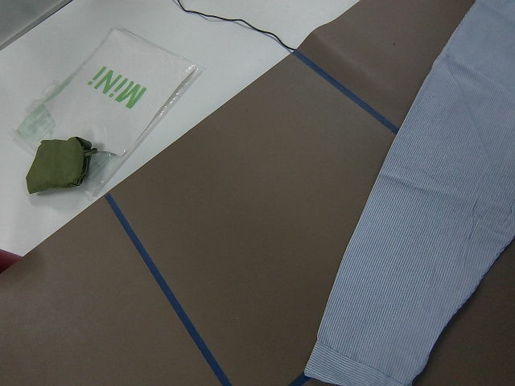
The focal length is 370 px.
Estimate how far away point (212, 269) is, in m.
0.52
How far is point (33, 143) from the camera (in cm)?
82.1
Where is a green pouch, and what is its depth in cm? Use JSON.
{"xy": [61, 161], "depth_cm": 72.9}
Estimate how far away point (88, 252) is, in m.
0.57
